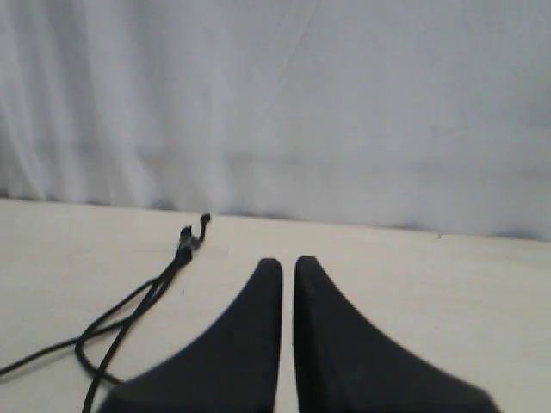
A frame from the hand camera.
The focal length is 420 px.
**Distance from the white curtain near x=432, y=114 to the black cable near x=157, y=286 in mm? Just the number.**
456

